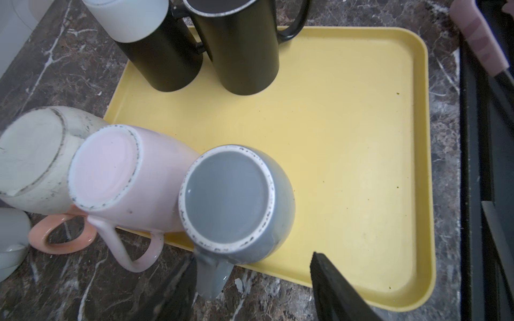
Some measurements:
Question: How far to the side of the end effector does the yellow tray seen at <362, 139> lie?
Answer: 11.7 cm right.

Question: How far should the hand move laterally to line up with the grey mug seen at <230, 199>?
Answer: 1.1 cm left or so.

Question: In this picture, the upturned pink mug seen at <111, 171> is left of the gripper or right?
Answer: Left.

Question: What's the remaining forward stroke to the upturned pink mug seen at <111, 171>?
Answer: Still 3.3 cm.

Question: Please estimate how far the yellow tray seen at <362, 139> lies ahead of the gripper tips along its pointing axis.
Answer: I'd say 11.8 cm.

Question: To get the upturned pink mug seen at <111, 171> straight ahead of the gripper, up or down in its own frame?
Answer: It's up.

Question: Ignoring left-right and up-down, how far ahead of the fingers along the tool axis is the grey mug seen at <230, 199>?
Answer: Approx. 1.4 cm.

